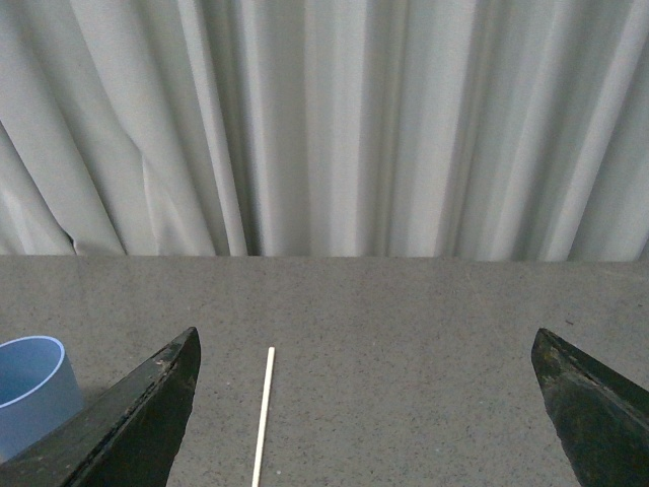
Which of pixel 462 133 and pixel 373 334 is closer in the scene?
pixel 373 334

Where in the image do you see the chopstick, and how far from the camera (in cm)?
[263, 416], 40.6 cm

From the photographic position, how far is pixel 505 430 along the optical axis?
39.2cm

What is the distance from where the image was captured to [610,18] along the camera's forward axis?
513mm

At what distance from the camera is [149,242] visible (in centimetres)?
69.5

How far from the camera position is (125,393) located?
0.239 feet

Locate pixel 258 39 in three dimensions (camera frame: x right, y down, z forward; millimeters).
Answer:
(-86, -268, 513)

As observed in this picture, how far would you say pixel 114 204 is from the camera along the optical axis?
26.21 inches

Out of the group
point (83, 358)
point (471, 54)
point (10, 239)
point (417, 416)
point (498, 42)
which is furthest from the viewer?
point (10, 239)

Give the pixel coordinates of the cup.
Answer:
(32, 391)

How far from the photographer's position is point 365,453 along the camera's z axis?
0.375 m

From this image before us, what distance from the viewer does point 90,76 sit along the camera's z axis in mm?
561

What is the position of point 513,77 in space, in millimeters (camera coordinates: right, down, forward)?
(267, -241, 566)

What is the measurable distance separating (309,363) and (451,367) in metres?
0.164

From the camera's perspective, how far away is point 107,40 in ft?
1.607

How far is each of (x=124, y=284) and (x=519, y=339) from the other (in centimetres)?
56.3

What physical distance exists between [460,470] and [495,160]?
456mm

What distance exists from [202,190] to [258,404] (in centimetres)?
36.2

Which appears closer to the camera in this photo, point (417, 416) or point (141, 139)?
point (417, 416)
